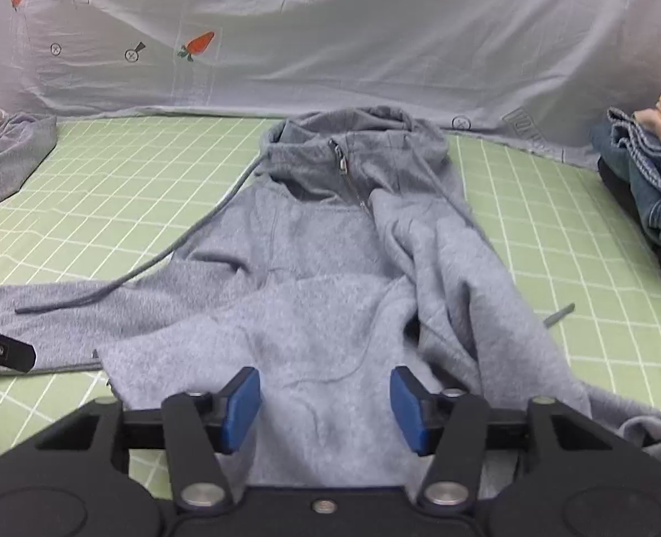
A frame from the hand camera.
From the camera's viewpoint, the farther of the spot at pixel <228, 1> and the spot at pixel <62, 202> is the spot at pixel <228, 1>.
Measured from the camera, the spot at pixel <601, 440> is 6.5 cm away.
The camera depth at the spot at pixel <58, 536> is 3.8 cm.
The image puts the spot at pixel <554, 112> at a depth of 53.3 cm.
